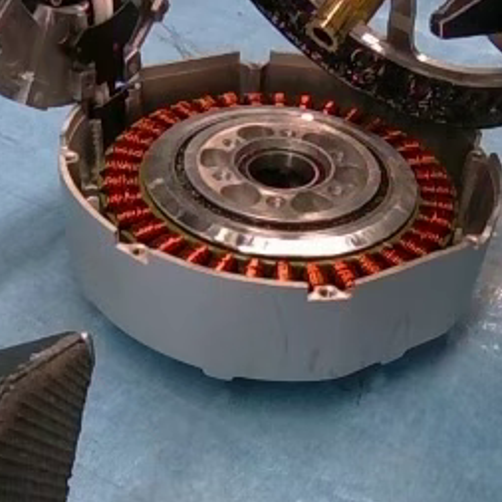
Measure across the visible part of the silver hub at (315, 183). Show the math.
Physical span ≈ 5.8 cm
Edge pixels: (145, 183), (415, 183)
Span in pixels = 415 - 145 = 270 px
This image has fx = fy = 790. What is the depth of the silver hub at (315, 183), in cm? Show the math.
Distance = focal length · physical span / span in pixels = 790 · 5.8 / 270 = 17.0 cm
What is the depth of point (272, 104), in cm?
19.7
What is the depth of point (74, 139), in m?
0.166
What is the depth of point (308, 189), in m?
0.163
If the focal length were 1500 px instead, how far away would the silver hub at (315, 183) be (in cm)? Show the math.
Distance = focal length · physical span / span in pixels = 1500 · 5.8 / 270 = 32.2 cm
